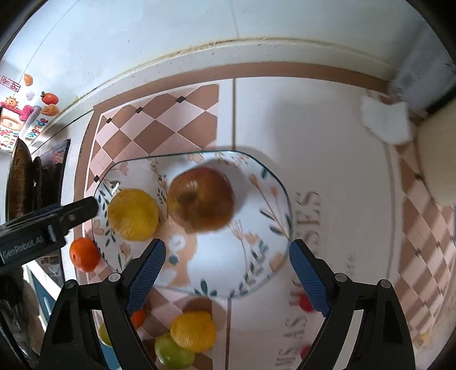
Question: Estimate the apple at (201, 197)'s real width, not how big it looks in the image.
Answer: 6.1 cm

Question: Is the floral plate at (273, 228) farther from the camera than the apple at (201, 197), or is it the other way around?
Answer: The floral plate

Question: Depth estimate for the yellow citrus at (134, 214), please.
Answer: 16.5 cm

